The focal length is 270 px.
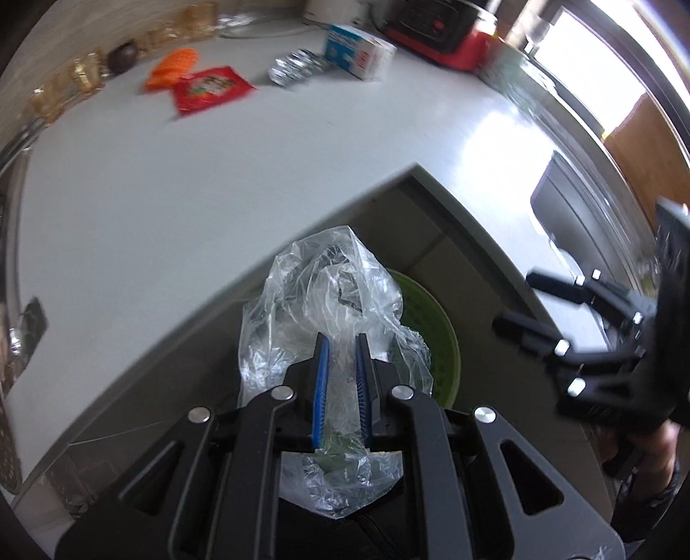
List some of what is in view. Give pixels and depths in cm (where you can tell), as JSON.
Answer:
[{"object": "crumpled clear plastic bag", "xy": [332, 297]}, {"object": "green perforated trash basket", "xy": [436, 328], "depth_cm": 37.3}]

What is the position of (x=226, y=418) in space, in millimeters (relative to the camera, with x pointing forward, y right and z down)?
(68, -35, 42)

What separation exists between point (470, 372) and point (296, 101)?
1.531 feet

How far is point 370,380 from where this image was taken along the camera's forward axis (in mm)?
82

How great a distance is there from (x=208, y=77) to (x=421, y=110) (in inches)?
11.51

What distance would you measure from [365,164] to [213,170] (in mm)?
138

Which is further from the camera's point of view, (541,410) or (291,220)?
(541,410)

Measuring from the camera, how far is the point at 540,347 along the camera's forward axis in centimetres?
11.2

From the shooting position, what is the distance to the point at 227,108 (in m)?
0.230

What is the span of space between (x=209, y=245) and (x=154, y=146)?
0.150 metres

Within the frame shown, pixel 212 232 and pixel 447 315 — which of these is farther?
pixel 447 315

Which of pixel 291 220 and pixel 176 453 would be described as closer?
pixel 176 453

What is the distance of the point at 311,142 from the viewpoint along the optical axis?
0.227m

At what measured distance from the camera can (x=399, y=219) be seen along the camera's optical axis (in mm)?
328

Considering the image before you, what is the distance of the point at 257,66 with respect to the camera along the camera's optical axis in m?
0.279

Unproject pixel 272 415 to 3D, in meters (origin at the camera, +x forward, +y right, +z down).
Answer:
(0.064, -0.018, 0.037)

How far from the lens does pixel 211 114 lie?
22.3 centimetres

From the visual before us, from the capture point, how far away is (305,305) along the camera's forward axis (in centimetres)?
10.7
